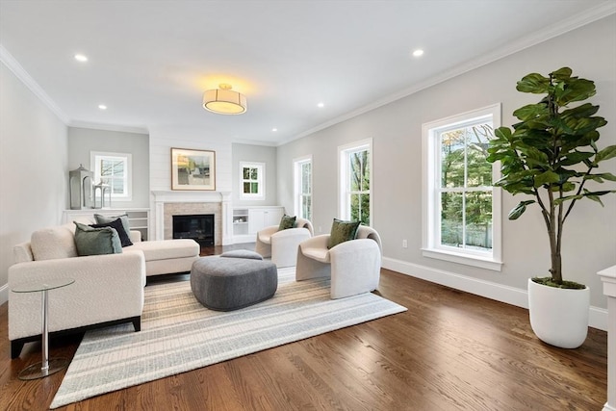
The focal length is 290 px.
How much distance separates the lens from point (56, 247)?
89.5 inches

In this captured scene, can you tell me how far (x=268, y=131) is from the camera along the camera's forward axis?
6.85m

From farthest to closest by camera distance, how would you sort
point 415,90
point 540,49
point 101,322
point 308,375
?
point 415,90, point 540,49, point 101,322, point 308,375

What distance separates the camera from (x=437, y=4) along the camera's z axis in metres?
2.38

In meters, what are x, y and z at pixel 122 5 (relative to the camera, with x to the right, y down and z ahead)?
(-1.53, -1.66, 2.37)

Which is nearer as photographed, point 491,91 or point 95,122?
point 491,91

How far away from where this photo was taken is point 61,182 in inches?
212

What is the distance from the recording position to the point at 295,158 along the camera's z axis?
7.24 meters

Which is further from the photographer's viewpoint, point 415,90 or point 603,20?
point 415,90

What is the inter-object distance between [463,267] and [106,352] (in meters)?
3.70

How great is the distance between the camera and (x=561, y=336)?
2.13 metres

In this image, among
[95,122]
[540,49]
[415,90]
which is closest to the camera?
[540,49]

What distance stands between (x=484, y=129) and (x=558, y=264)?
182 cm

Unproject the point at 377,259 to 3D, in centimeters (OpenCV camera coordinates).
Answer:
(84, 65, 347)

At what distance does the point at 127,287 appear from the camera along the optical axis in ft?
7.52

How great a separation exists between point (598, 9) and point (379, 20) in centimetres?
180

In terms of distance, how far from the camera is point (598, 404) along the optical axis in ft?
5.14

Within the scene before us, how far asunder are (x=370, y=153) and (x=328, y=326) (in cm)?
322

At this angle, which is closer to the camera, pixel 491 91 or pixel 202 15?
pixel 202 15

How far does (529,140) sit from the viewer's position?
7.54 ft

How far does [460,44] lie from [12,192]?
5313mm

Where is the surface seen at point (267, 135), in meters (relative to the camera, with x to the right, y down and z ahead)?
(-1.04, -1.78, 7.26)

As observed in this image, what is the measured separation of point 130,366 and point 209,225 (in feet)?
17.2
